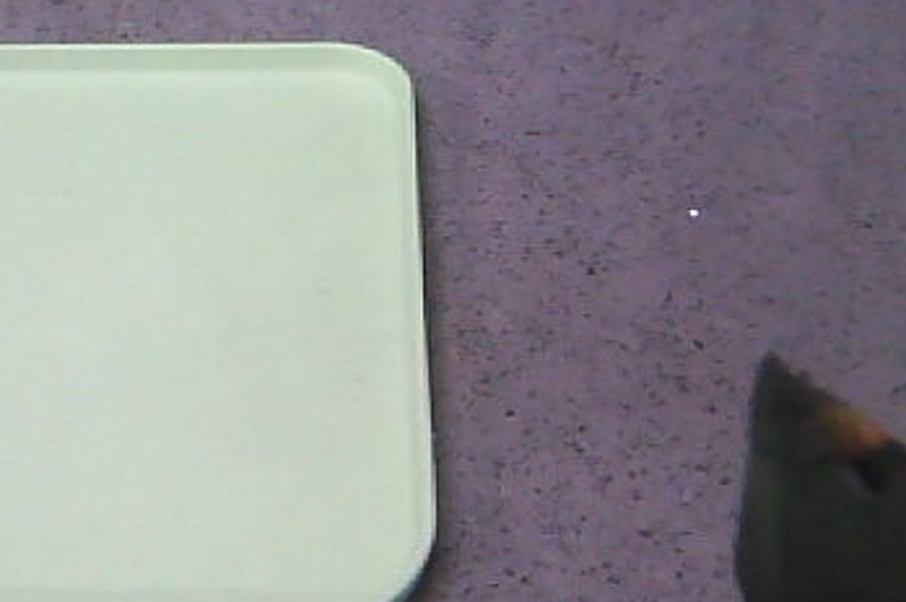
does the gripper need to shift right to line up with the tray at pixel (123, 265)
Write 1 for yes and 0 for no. 0
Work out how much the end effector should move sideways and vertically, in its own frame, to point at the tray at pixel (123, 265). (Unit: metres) left 0.066, then down 0.119
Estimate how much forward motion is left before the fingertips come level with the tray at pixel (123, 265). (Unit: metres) 0.290
